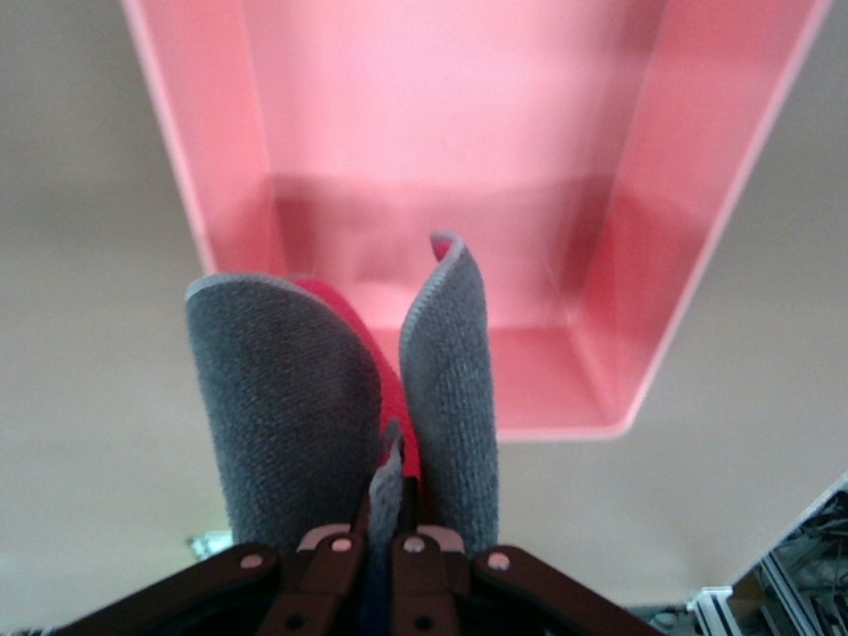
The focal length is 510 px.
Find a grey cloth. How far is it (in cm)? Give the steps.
Position in the image: (445, 365)
Edges: (407, 398), (492, 390)
Size in the image = √((492 − 407)² + (398 − 390)²) = 85 px
True size ≈ 2.5 cm
Depth = focal length × true size / size in the image = 510 × 2.5 / 85 = 15.0 cm
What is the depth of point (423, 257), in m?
0.363
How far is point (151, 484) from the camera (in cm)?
52.8
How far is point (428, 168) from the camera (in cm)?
32.0
